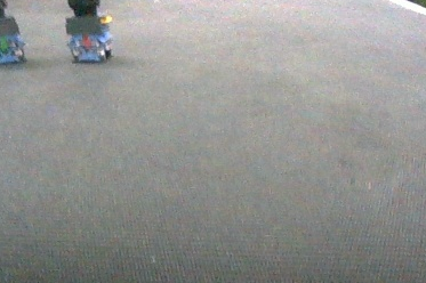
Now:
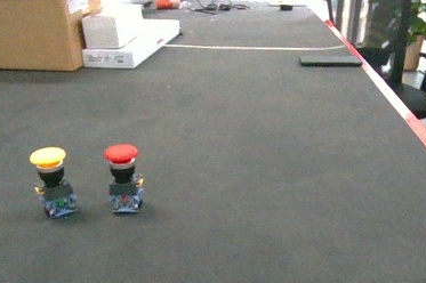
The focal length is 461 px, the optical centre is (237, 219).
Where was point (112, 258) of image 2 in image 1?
[62, 89]
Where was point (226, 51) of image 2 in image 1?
out of view
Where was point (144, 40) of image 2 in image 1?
out of view
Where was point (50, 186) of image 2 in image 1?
out of view
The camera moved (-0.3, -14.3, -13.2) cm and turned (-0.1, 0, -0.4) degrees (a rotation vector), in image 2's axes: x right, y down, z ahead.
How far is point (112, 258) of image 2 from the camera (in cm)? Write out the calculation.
Same point in image 1: (62, 89)
Lens distortion: small
Without the rotation = (62, 89) rotated by (0.1, 0, 0.4) degrees = (63, 87)
Shift in y = 87 - 258 = -171 px
Pixels from centre = 87 - 219 = -132 px
Depth = (focal length * move down - pixels from centre * move ahead) / shift = (461 * (-14.3) - (-132) * (-13.2)) / (-171) = (-6592.3 - 1742.4) / (-171) = -8334.7 / (-171) = 48.7 cm
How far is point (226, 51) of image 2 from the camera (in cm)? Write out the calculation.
Same point in image 1: out of view, so can't triangulate
Depth ≈ 140.9 cm
